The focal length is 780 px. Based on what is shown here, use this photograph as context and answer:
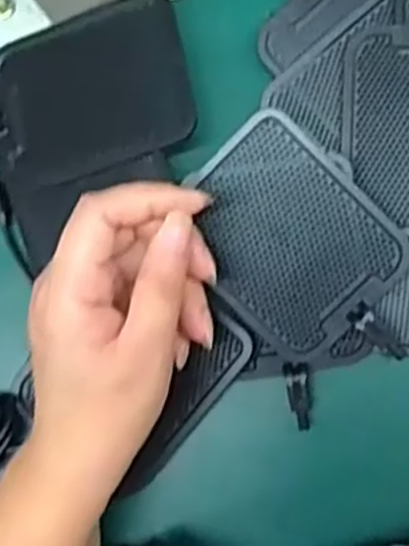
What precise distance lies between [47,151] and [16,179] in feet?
0.065

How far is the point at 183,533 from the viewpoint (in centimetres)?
38.5

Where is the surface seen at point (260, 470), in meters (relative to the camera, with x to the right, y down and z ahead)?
(0.029, 0.099, 0.394)

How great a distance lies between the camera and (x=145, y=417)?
0.316 metres

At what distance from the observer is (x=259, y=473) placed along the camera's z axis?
394 millimetres

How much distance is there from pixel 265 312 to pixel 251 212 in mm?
47

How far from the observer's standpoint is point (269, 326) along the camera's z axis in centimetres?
36.3

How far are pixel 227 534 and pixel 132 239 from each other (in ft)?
0.520

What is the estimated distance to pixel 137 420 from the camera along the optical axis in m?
0.313

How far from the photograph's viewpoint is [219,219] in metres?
0.357

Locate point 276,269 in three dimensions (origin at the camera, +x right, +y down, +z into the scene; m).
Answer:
(0.034, -0.002, 0.360)

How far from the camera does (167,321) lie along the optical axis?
0.309 meters

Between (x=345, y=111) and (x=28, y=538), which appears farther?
(x=345, y=111)

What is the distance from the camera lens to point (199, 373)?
36.7 centimetres

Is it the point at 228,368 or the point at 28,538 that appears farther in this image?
the point at 228,368

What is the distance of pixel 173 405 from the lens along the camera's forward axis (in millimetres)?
368

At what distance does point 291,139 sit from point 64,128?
110 mm

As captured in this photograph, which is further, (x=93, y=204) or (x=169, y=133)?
(x=169, y=133)

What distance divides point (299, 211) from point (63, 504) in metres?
0.158

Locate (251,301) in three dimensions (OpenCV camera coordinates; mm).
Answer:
(22, 13, 363)

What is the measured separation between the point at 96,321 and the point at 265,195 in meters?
0.101
